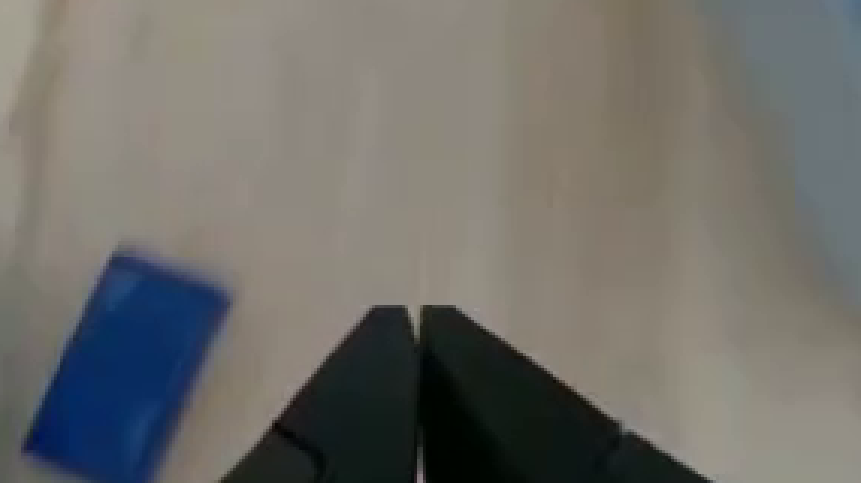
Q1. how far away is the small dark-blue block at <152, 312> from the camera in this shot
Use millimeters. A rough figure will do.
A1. 262 mm

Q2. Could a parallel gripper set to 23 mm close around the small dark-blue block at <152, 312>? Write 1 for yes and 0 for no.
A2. 0

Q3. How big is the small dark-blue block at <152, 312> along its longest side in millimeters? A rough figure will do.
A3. 57 mm

